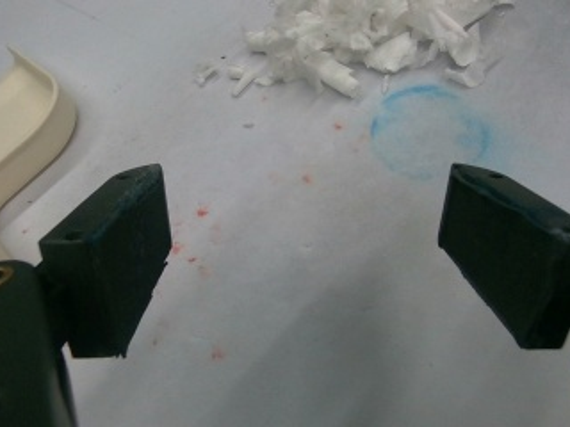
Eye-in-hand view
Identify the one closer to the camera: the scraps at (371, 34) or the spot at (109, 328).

spot at (109, 328)

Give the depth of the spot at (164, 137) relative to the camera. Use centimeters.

19.0

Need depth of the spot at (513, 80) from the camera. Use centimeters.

16.1

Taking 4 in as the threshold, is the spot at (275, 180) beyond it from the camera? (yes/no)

Yes.

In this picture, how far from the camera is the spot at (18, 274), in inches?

2.8

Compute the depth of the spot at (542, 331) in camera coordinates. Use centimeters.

7.7

